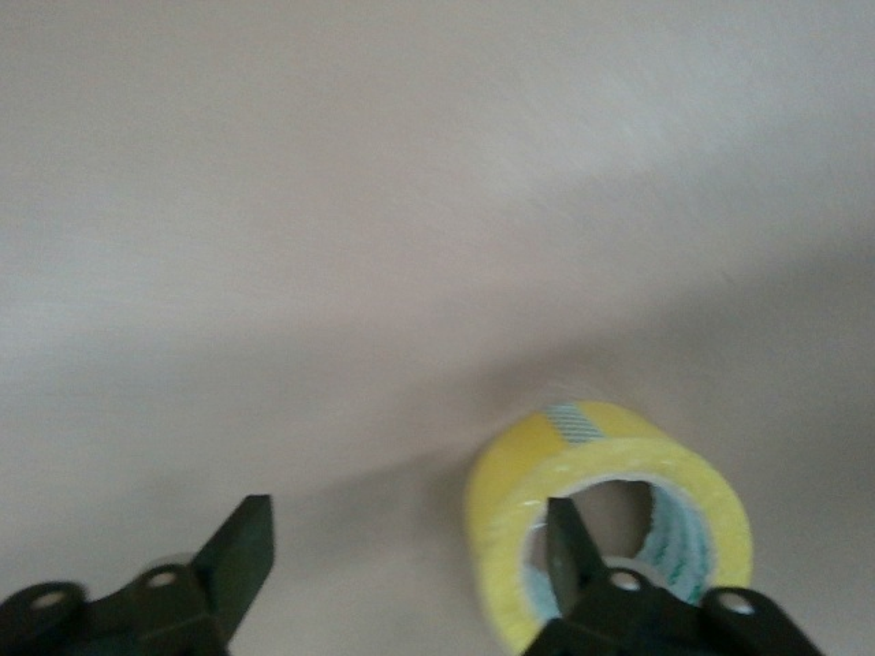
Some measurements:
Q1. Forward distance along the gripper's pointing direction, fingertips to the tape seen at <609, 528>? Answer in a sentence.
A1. The remaining forward travel before the fingers are even with the tape seen at <609, 528> is 3.2 inches.

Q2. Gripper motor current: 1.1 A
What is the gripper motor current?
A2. The gripper motor current is 1.1 A.

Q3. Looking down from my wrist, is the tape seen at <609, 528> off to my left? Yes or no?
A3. no

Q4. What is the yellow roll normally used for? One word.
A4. Sticking

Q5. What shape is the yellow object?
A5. A hollow ring

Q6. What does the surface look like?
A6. It is a plain, pale greyish-beige surface with soft shadows.

